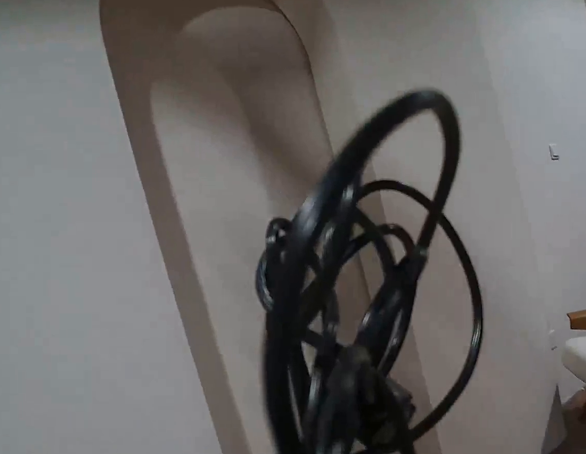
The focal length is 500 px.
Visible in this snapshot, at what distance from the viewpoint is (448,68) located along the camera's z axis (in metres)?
2.069

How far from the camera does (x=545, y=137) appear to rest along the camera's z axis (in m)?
2.887

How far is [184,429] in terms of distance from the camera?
3.958 feet

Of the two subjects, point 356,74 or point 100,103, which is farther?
point 356,74

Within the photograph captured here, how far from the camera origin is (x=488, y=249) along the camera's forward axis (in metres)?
2.016

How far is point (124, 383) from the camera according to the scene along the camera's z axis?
116.1 cm

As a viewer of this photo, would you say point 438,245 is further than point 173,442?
Yes

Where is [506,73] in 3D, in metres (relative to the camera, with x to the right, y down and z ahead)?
(1.165, -0.873, 2.769)

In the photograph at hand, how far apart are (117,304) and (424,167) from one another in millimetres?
1209

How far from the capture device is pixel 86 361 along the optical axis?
1.127 metres

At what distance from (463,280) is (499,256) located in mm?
286

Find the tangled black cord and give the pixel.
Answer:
(358,282)

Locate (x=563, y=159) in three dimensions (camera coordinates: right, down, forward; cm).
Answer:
(163.9, -45.2, 297.2)

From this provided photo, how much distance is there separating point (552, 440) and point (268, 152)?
70.92 inches

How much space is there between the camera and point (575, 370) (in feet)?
6.926

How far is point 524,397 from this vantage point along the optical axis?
200.4 centimetres

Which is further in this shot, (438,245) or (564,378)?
(564,378)

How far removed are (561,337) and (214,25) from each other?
2.357m
